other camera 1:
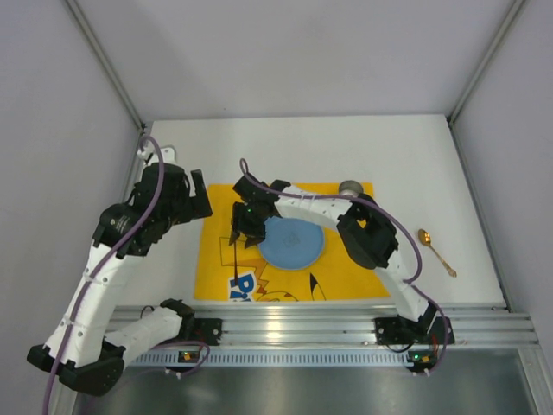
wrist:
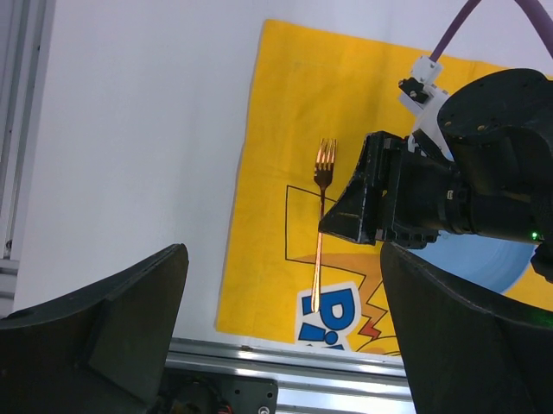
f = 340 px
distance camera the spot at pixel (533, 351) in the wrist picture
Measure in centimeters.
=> 5.7
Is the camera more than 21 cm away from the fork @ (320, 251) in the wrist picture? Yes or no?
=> Yes.
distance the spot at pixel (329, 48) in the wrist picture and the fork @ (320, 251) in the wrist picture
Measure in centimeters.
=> 25.1
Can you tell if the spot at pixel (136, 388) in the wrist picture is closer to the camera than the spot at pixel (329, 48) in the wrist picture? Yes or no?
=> Yes.
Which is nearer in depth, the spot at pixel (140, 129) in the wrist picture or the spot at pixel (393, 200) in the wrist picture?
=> spot at pixel (393, 200) in the wrist picture
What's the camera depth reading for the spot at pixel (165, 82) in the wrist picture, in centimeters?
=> 40.3
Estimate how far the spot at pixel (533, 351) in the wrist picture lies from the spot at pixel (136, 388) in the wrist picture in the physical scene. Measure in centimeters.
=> 10.0
